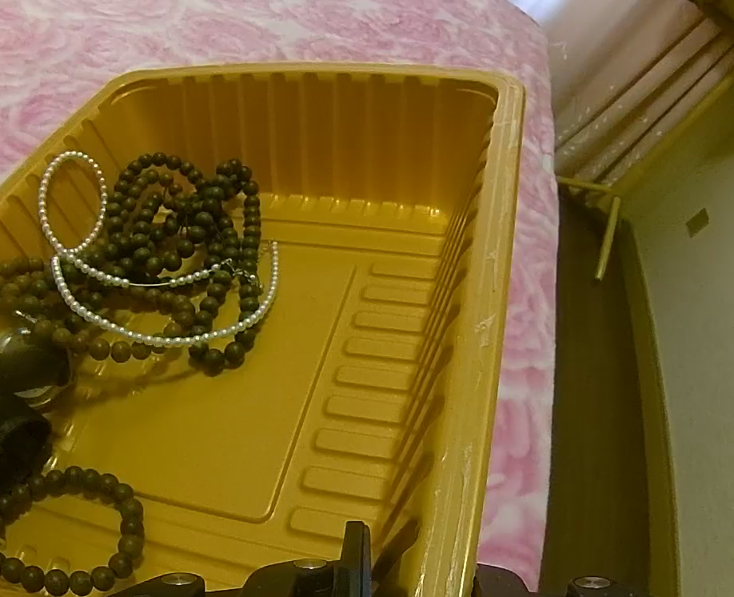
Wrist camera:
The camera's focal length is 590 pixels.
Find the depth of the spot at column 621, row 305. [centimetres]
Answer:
178.1 centimetres
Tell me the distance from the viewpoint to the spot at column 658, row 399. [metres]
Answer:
1.458 metres
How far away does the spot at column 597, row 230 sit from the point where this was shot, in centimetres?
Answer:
196.9 centimetres
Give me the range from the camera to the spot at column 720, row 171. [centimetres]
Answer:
169.6 centimetres
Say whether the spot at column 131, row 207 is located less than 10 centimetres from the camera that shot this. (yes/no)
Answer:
No
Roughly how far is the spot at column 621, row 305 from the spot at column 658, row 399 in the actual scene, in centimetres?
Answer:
40.8 centimetres
